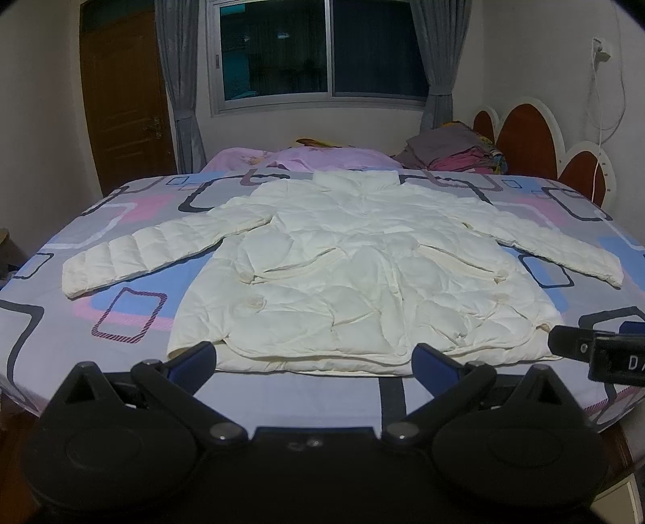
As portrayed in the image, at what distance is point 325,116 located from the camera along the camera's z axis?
196.5 cm

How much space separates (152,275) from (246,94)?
1.992 m

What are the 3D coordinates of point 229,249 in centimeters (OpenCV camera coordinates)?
(-14.2, -4.4, 47.0)

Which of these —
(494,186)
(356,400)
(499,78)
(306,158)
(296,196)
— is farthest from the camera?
(499,78)

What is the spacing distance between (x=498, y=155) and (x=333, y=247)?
1590mm

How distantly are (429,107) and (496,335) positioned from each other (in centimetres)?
213.2

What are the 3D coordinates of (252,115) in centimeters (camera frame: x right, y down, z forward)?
(-47.6, -117.9, 194.5)

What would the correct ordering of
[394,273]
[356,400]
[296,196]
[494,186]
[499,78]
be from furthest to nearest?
[499,78] > [494,186] > [296,196] > [394,273] > [356,400]

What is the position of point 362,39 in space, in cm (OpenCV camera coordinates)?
(32.1, -172.5, 166.6)

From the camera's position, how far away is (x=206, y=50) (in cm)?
162.6

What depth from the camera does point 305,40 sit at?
1.684 m

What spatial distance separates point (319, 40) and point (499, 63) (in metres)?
1.305

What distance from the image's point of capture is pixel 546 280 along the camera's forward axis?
1.378ft

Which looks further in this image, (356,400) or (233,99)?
(233,99)

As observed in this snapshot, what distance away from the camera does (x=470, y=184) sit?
0.809 metres

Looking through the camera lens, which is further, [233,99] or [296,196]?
[233,99]

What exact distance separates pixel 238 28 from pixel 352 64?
0.904 meters

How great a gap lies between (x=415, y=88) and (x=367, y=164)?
1.390 meters

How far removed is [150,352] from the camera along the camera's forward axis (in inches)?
12.95

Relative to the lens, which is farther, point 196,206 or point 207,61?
point 207,61

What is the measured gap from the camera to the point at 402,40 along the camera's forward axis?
164.6 cm

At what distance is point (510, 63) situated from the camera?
1292mm

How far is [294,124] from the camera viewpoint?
1.994m
